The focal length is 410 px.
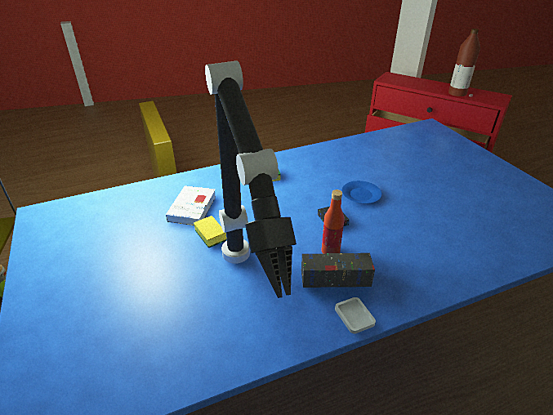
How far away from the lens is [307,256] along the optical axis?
1205 mm

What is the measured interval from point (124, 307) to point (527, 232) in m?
1.31

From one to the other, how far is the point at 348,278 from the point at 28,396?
2.798ft

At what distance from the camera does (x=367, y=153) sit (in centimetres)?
181.9

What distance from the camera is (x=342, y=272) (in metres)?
1.17

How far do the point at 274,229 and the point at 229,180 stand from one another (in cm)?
32.4

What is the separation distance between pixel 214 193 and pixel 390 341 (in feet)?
3.23

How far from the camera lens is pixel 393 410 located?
1545mm

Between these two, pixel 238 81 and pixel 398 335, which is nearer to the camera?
pixel 238 81

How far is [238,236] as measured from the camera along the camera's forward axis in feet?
4.05

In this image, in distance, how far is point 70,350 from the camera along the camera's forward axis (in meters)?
1.03

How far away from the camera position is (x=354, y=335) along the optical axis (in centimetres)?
107.7

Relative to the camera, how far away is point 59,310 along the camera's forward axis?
1.13m

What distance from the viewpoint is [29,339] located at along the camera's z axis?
105.4 cm

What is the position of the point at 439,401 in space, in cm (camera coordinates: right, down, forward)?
(61.3, 72.9, 157.5)

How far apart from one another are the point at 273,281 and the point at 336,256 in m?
0.43

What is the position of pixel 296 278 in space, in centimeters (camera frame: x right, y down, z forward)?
(5.8, 21.4, 122.9)

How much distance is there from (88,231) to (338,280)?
34.16 inches

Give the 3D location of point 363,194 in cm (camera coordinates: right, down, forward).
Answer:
(32.9, -4.9, 156.3)
